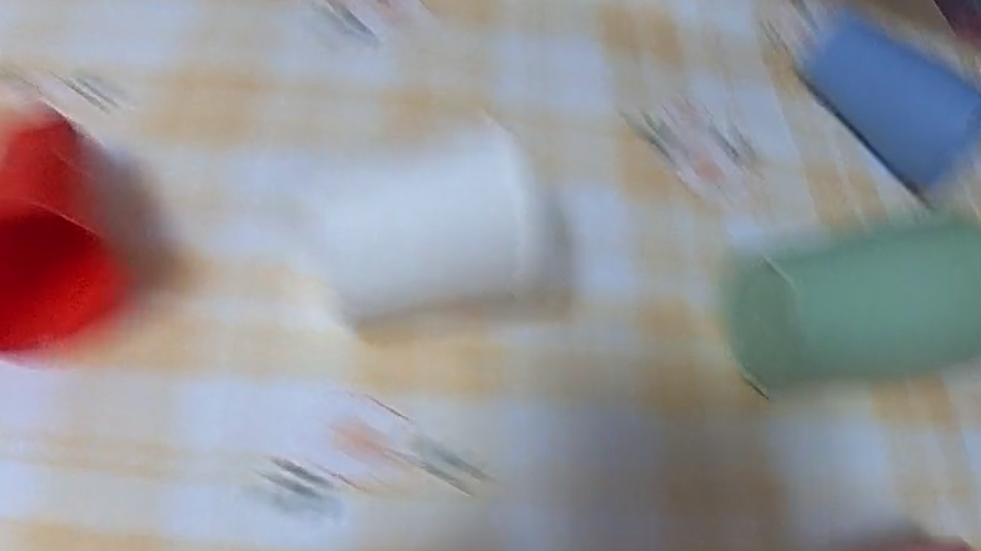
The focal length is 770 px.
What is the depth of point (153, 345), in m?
0.227
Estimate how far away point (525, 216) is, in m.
0.232
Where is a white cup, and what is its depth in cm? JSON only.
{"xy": [445, 223], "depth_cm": 22.7}
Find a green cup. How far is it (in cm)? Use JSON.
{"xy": [910, 296], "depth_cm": 27.1}
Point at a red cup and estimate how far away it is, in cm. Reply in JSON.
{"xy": [35, 274], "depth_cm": 21.5}
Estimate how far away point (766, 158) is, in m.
0.378
